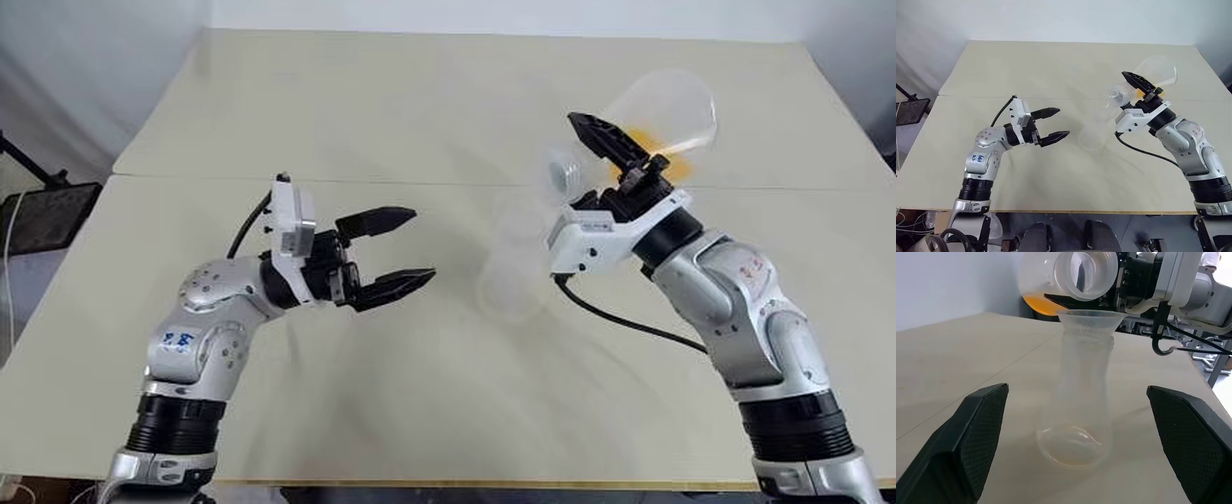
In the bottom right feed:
Comparing the surface at (992, 407) with the surface at (1181, 301), the nearer to the camera is the surface at (992, 407).
Comparing the surface at (1080, 470) with the surface at (1161, 411), the object at greater depth is the surface at (1080, 470).
When the surface at (1101, 465) and the surface at (1115, 271) are compared by camera distance, the farther is the surface at (1101, 465).
The depth of the surface at (1137, 303) is 0.210 metres.
The real-world distance between the surface at (992, 407) and the surface at (1161, 411) is approximately 0.070 metres.
